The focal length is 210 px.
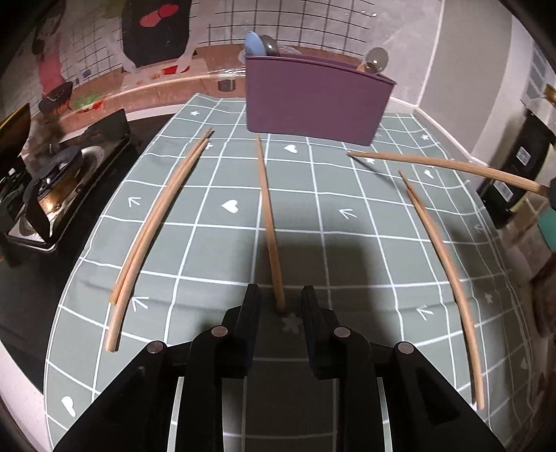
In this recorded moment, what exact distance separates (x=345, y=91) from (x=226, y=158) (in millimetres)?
164

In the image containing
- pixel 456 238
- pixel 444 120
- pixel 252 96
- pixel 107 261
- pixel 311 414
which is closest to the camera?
pixel 311 414

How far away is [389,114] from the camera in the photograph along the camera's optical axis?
33.6cm

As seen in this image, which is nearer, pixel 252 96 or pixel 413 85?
pixel 252 96

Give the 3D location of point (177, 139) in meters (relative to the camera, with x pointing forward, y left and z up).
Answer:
(0.235, 0.132, 0.124)

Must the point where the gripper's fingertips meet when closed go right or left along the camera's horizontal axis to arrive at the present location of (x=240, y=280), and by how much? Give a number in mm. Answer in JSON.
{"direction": "left", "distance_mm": 24}

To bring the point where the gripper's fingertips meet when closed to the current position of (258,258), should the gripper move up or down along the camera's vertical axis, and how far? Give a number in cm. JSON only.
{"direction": "up", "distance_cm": 1.9}

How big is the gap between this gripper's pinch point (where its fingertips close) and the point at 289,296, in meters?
0.008

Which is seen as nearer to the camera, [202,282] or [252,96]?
[202,282]

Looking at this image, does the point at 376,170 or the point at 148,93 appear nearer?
the point at 376,170

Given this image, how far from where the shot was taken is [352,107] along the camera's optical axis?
0.22 metres

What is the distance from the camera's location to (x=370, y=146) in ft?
0.89

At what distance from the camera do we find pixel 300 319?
0.393 ft

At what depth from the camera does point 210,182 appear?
19.2 cm

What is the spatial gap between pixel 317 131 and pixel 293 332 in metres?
0.24

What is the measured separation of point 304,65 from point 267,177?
0.460ft

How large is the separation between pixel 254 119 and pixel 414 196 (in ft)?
0.71

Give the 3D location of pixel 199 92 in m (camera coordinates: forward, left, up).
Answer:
(0.325, 0.152, 0.276)

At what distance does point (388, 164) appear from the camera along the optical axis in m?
0.24

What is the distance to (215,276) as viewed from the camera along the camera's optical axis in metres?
0.13

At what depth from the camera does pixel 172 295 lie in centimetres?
12.2

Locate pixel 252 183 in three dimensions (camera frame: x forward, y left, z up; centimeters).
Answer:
(19.4, 2.4, 4.8)

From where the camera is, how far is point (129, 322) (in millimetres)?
105

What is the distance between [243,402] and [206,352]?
55 millimetres

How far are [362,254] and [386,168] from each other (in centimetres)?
14.7

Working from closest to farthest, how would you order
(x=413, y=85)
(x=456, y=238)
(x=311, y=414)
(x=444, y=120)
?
(x=311, y=414) < (x=456, y=238) < (x=444, y=120) < (x=413, y=85)

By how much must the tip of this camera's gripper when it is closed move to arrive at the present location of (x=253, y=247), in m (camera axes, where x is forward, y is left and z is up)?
(0.020, 0.017, 0.026)
